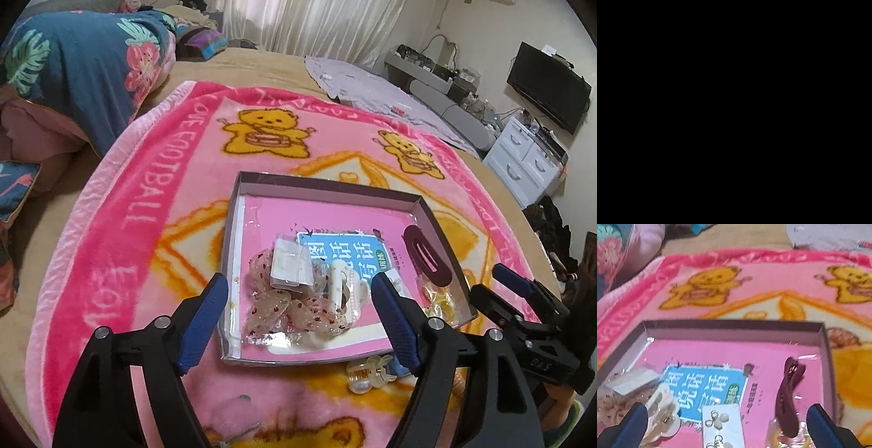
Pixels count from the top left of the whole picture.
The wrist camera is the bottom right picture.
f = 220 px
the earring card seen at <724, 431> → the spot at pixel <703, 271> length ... 496 mm
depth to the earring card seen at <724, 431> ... 201 mm
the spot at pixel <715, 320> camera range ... 327 mm
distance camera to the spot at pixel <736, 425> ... 208 mm
